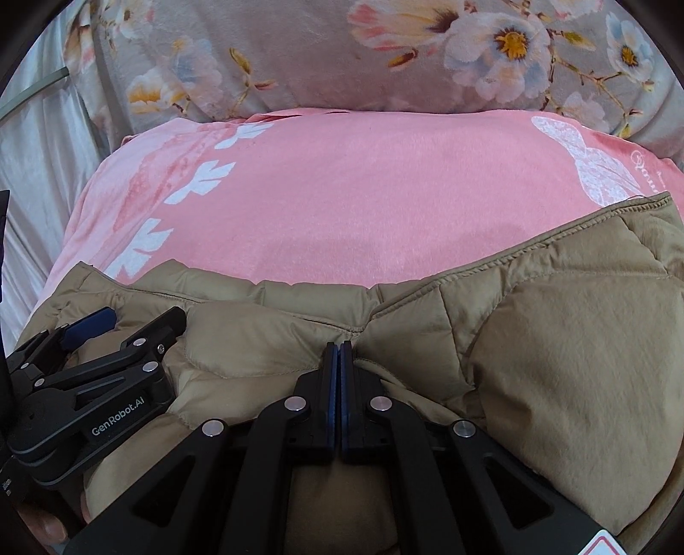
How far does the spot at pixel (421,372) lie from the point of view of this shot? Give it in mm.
Approx. 97 millimeters

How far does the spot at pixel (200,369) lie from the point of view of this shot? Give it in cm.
Approx. 10.7 centimeters

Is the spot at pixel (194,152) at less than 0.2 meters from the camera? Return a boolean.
False

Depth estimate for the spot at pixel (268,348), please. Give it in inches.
Approx. 4.6 inches

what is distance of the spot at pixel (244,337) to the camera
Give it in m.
Approx. 0.119 meters

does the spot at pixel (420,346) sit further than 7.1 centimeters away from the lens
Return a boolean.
True

